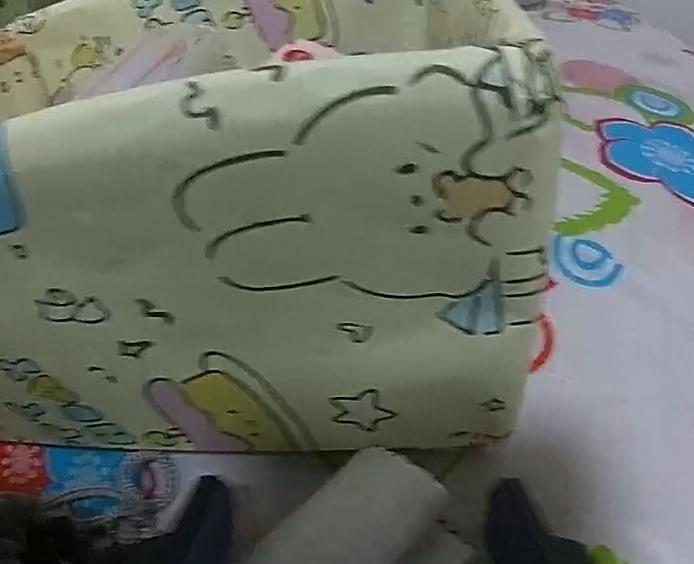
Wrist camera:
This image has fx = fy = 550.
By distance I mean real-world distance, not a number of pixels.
How much is the distance from the spot at (399, 472) to the spot at (310, 207)? Reply in plain English.
=> Approximately 0.061 m.
As seen in the photo, which lies farther from the camera: the spot at (514, 125) or the spot at (679, 43)? Reply in plain English.
=> The spot at (679, 43), by depth.
Range to the spot at (271, 277)? Reply in plain English.
=> Around 0.087 m.
